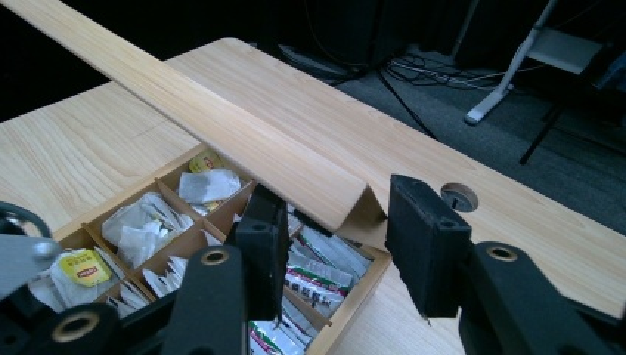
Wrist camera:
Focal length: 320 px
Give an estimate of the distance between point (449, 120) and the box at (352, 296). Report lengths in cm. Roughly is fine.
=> 161 centimeters
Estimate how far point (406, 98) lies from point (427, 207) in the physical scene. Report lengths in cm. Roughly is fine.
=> 182 centimeters
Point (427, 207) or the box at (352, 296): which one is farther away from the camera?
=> The box at (352, 296)
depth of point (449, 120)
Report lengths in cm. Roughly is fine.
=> 165 centimeters
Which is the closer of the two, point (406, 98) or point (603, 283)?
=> Point (603, 283)
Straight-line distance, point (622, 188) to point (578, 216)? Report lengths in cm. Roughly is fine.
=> 142 centimeters
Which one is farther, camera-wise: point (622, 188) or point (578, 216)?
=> Point (622, 188)
